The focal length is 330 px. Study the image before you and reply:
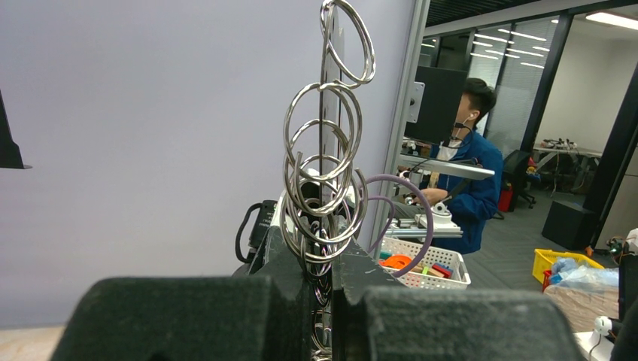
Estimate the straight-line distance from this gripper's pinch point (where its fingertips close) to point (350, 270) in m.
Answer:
0.065

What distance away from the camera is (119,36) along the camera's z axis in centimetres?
64.2

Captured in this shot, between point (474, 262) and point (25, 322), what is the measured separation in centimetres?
297.5

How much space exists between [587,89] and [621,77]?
51.4 cm

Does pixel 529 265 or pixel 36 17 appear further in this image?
pixel 529 265

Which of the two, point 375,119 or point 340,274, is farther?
point 375,119

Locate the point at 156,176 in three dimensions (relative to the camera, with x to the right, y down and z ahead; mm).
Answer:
(-385, -10, 741)

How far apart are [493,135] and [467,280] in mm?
4166

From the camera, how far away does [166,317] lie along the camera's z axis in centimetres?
3.1

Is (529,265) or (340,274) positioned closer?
(340,274)

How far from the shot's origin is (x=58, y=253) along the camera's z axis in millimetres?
740

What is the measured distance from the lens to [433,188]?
57.55 inches

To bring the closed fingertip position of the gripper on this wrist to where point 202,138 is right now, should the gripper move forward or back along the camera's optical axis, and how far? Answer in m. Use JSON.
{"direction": "forward", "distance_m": 0.591}

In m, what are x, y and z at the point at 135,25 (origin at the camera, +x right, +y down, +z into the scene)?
(-0.377, -0.309, 0.643)

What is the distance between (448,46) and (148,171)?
5.397 m

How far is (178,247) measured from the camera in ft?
2.630

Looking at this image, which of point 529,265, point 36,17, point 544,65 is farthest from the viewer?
point 544,65

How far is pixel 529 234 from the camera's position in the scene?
3631mm

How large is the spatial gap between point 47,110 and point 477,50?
522.8 cm

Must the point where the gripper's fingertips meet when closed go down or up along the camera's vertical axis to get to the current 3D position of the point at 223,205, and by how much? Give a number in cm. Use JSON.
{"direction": "down", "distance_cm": 4.2}

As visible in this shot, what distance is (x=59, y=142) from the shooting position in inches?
26.54

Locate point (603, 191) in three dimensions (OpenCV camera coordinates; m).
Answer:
(2.941, 0.113, 3.379)

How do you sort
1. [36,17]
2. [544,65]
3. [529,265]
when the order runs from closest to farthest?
[36,17]
[529,265]
[544,65]

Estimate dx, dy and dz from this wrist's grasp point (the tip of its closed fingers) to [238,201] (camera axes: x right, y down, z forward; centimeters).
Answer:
(-21.3, 3.3, 65.5)

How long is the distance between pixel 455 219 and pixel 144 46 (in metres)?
1.374

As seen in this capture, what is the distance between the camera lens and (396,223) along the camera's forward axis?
4.787ft

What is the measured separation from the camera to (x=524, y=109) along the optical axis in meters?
4.218
